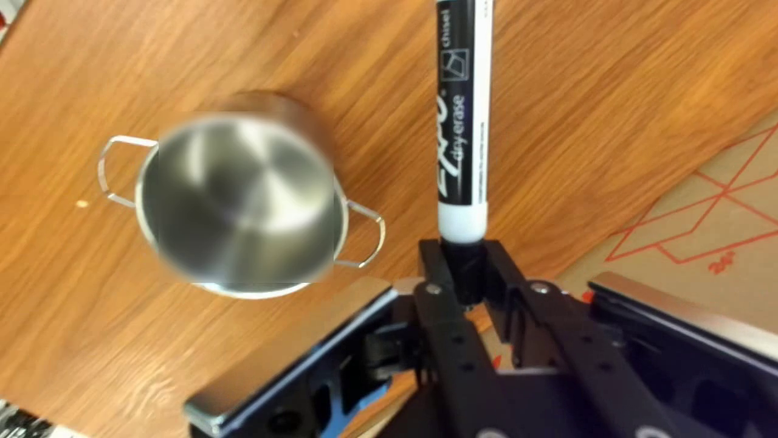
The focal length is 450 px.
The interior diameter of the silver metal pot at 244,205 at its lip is 90 mm.
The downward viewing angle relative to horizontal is 63 deg.
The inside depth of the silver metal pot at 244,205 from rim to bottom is 68 mm.
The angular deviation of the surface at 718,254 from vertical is 5 deg.
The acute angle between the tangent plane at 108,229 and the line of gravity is 90 deg.
